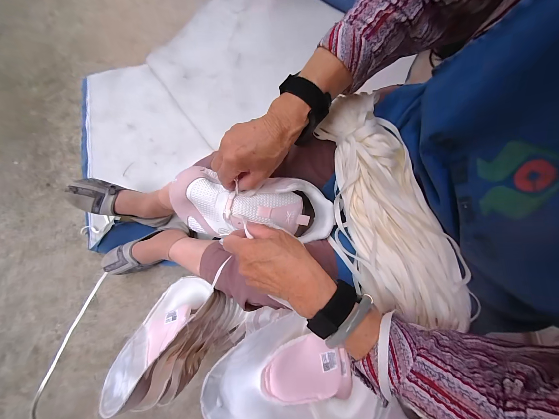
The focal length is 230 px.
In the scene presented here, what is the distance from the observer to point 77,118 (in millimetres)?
775

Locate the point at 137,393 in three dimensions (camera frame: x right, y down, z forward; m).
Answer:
(-0.190, 0.246, 0.313)

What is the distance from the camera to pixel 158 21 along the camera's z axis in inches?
34.31

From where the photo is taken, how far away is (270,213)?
13.86 inches

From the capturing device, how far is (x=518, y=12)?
165mm

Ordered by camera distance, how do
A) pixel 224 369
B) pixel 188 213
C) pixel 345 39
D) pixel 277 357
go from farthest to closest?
pixel 188 213, pixel 277 357, pixel 224 369, pixel 345 39

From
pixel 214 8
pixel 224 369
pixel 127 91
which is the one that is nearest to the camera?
pixel 224 369

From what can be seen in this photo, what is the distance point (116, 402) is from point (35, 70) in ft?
3.574

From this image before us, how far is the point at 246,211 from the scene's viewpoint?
34.4 centimetres

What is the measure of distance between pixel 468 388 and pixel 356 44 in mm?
329

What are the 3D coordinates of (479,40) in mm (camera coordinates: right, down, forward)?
(171, -145, 201)

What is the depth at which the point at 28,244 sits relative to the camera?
0.685 m

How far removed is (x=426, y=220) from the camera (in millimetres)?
307

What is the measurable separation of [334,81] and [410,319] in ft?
0.996

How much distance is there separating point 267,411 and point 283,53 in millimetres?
1006

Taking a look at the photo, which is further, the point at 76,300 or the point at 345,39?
the point at 76,300

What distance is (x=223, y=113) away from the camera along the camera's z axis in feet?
2.657

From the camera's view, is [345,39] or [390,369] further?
[345,39]

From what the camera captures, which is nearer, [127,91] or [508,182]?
[508,182]

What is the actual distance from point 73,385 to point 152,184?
56.9 centimetres

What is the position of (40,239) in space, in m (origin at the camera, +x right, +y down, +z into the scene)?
(-0.703, 0.088, 0.691)

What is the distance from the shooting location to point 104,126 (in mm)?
767

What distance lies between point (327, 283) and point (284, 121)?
0.605ft
